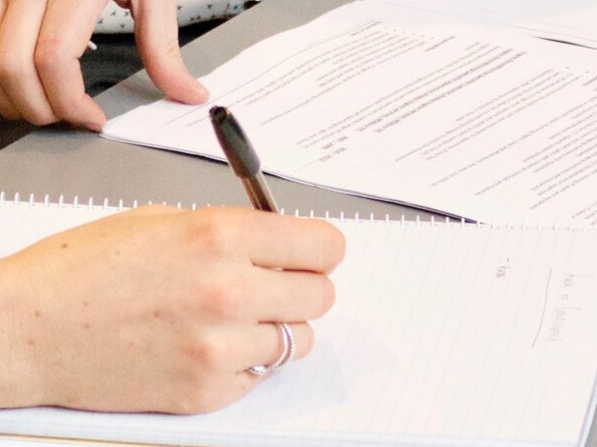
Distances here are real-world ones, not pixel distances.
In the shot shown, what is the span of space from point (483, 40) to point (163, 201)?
0.24m

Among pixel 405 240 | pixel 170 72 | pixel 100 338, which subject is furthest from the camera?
pixel 170 72

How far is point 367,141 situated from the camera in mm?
828

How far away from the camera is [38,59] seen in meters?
0.84

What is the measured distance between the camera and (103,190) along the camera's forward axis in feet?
2.63

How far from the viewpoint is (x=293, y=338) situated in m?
0.63

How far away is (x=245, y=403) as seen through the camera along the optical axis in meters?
0.62

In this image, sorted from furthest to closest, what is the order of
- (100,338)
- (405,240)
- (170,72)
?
(170,72), (405,240), (100,338)

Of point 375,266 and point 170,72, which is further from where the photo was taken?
point 170,72

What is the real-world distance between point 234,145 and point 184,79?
23 centimetres

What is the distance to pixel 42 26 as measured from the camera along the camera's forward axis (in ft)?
2.79

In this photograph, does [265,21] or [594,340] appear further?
[265,21]

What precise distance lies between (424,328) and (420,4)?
1.22ft

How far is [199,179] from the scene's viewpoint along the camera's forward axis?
0.81 meters

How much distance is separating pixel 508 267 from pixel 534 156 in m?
0.12

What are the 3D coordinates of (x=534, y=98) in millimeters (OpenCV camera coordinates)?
(114, -61, 873)

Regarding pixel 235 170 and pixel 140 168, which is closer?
pixel 235 170

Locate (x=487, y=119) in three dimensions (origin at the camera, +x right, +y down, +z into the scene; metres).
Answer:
(0.09, -0.05, 0.85)

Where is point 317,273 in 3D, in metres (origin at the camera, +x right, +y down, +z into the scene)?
(0.01, 0.02, 0.64)

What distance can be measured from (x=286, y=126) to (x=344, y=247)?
0.68 feet

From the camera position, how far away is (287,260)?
24.8 inches

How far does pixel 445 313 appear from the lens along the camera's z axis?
669 millimetres

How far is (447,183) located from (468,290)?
0.11 metres
